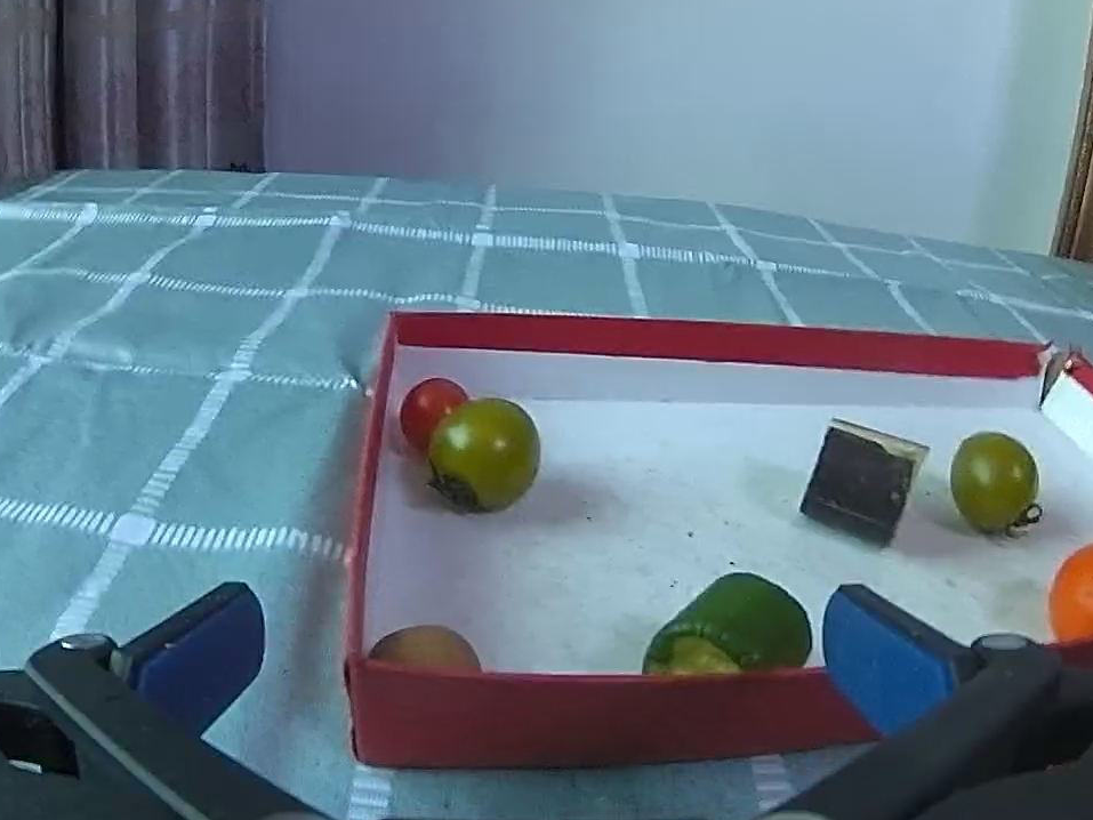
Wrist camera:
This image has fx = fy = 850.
Q1. Which is closest to the camera between the small red tomato at (432, 400) and the tan round fruit at (419, 642)?
A1. tan round fruit

Q2. What's the spatial distance between the small red tomato at (432, 400) and the tan round fruit at (419, 642), in cm?
A2. 12.4

Q3. Any idea how wide the green tomato at (483, 447) is, in cm?
A3. 3.5

Q4. Of the two, the red-rimmed white tray at (680, 431) and the green tomato at (483, 447), which is closest to the camera?
A4. green tomato

Q5. Q: distance between the green tomato at (483, 447) and the red-rimmed white tray at (680, 431), in cm?
A5. 10.1

